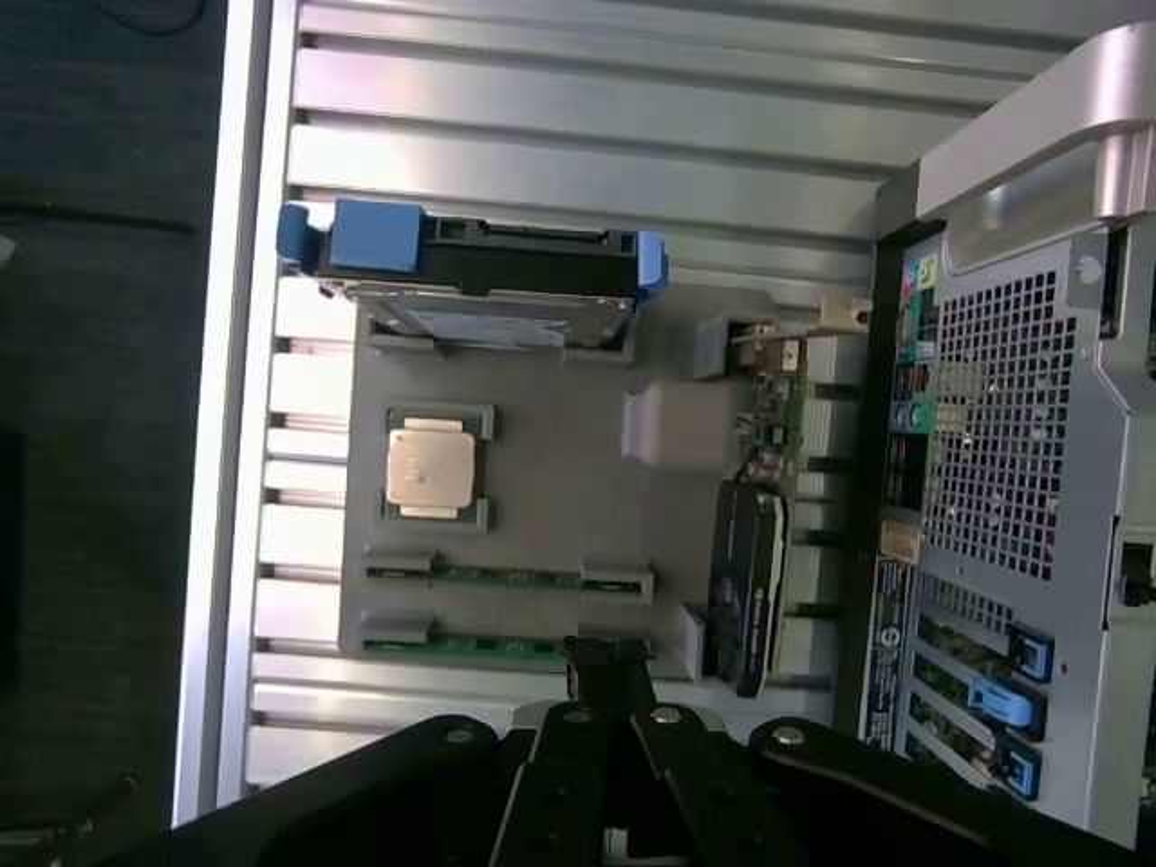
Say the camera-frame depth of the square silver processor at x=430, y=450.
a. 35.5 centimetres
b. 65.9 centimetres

a.

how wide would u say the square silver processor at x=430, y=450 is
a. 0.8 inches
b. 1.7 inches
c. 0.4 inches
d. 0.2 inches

b.

